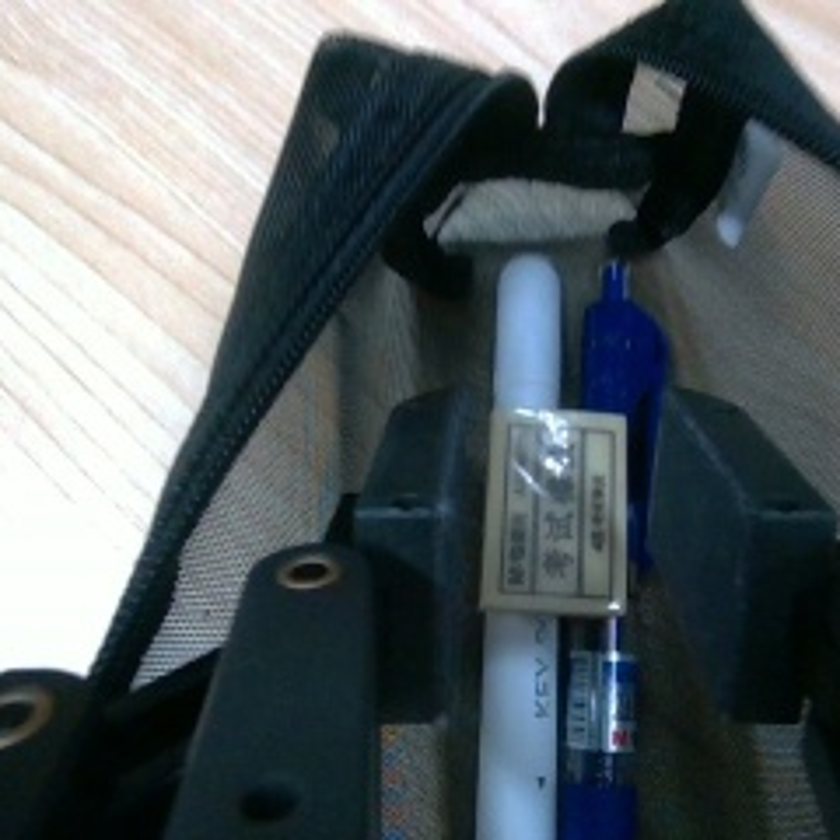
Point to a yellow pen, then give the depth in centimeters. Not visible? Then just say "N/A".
N/A

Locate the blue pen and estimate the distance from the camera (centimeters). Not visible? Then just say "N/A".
621,376, 12.7cm

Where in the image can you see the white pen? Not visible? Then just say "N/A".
526,369

